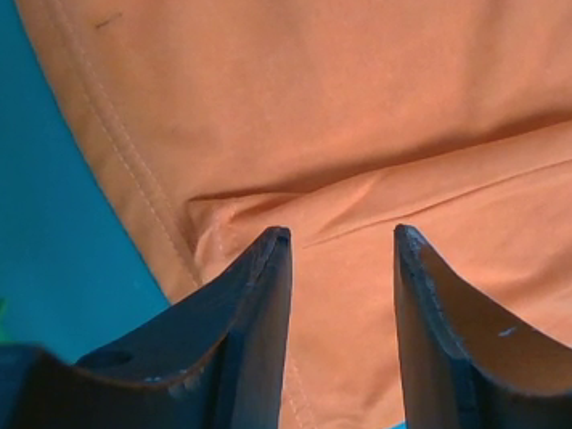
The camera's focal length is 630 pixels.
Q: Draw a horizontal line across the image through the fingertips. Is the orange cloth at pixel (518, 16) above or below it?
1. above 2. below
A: 1.
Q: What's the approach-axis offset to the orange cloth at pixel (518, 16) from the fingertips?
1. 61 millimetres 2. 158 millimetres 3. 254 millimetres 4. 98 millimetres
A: 4.
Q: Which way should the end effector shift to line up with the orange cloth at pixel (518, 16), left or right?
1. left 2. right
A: 2.
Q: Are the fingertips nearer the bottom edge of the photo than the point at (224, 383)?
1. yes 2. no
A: 2.
